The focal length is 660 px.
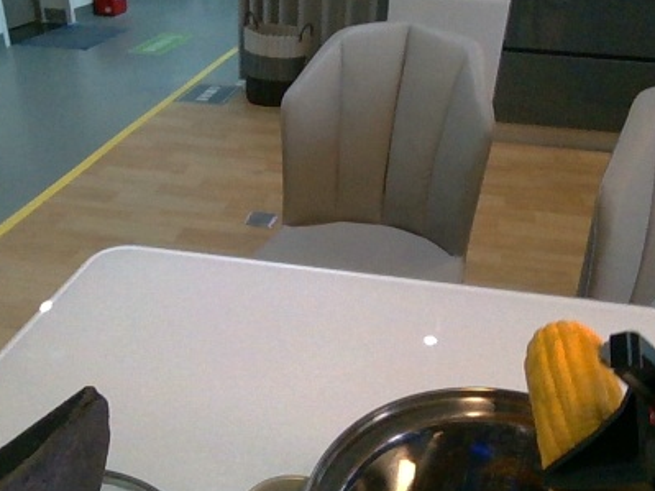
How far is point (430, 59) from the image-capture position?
148.1cm

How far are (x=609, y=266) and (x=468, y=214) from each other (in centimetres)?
39.2

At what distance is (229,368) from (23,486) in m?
0.607

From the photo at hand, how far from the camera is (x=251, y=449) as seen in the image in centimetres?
57.1

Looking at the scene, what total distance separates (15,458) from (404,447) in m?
0.354

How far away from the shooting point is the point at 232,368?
2.199 ft

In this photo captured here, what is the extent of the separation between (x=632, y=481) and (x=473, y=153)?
1.188 meters

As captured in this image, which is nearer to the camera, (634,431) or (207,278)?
(634,431)

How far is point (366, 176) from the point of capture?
5.276 feet

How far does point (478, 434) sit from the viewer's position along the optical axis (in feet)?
1.375

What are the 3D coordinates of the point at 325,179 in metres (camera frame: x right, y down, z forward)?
(-0.005, -0.157, 1.601)

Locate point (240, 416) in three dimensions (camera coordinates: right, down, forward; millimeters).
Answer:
(-82, 161, 608)

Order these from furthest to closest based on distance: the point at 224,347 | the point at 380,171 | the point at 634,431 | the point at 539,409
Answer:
1. the point at 380,171
2. the point at 224,347
3. the point at 539,409
4. the point at 634,431

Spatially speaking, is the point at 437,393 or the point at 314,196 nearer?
the point at 437,393

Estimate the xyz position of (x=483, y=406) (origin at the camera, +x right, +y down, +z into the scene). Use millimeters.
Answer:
(101, 105, 422)

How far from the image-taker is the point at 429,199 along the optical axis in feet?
5.090

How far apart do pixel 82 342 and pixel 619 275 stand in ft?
2.933

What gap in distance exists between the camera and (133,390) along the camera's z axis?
636 millimetres

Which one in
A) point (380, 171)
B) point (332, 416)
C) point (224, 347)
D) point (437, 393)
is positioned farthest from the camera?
point (380, 171)

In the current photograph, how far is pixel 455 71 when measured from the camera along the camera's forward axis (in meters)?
1.453

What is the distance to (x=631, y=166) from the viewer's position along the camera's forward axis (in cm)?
110.0

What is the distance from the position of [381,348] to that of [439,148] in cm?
86.9
